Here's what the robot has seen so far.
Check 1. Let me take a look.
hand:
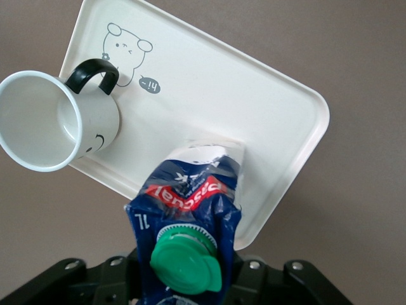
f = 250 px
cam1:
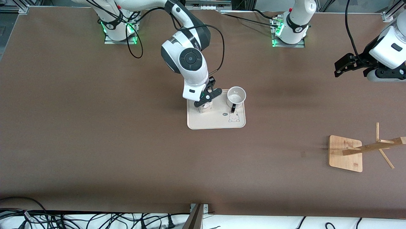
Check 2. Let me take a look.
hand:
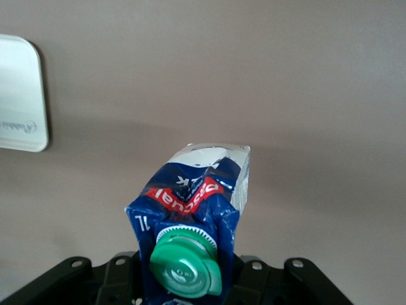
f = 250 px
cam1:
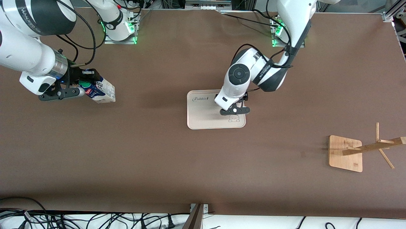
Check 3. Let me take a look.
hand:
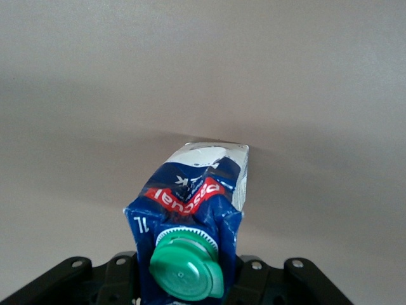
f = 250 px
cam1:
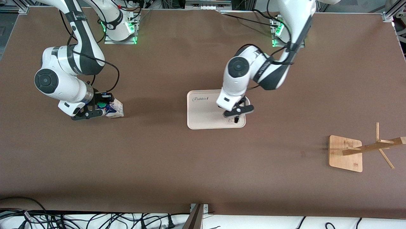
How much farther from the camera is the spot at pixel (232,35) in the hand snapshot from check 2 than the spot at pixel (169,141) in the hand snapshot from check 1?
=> 0.112 metres.
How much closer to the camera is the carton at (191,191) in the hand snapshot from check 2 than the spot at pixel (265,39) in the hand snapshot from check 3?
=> 0.106 metres.
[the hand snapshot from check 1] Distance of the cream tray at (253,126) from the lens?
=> Roughly 0.288 metres.
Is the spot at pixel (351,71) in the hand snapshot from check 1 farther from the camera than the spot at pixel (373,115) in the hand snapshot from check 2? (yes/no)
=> No.
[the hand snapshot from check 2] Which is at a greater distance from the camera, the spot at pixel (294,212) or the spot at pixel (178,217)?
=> The spot at pixel (294,212).
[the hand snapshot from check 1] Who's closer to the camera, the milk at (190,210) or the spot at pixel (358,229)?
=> The milk at (190,210).
